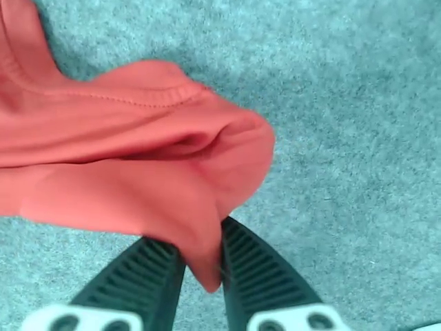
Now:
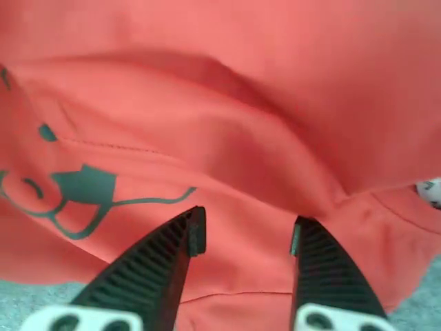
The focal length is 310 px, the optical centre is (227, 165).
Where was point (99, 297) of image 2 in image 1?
on the gripper
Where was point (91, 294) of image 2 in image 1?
on the gripper
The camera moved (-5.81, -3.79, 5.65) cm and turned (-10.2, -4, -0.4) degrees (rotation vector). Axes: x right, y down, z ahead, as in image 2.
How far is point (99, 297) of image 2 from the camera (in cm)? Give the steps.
Same point in image 1: it moves with the camera, so can't triangulate
Depth: about 8.2 cm
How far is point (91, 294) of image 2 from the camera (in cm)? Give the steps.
Same point in image 1: it moves with the camera, so can't triangulate
Depth: about 8.2 cm
